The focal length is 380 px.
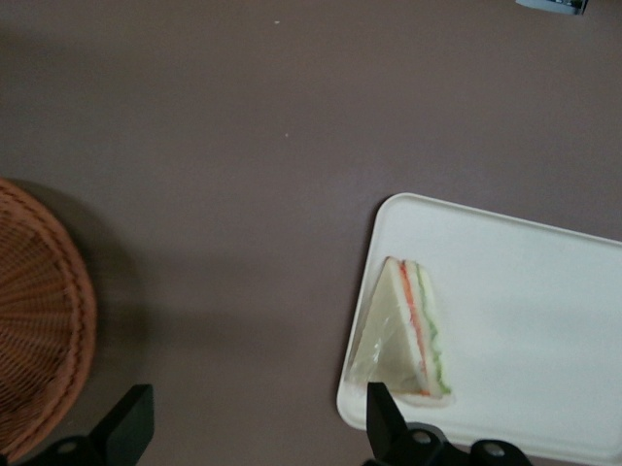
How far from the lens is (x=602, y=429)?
1.443ft

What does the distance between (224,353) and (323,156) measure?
0.771 feet

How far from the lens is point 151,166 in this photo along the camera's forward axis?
0.389m

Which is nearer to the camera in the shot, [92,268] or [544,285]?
[92,268]

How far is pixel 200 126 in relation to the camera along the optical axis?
1.293 feet

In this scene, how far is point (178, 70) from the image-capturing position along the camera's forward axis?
0.392m

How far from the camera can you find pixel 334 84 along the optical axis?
40.8 centimetres

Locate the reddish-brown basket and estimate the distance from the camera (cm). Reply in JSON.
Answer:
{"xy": [40, 320], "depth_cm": 36.5}

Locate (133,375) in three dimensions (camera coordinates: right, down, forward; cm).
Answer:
(-18.6, 14.2, 38.7)

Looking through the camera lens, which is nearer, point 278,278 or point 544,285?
point 278,278

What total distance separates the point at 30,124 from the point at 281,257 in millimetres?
285

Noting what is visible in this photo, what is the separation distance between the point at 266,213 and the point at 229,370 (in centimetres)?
17.1

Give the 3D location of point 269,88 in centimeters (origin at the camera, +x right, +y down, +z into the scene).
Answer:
(-4.7, -16.0, 40.1)

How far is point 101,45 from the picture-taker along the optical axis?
384 millimetres

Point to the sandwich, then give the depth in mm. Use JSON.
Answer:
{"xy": [408, 331], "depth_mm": 369}

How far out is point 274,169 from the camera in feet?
1.318

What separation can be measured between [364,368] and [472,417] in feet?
0.460

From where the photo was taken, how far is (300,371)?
40.5cm

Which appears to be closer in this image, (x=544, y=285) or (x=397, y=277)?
(x=397, y=277)
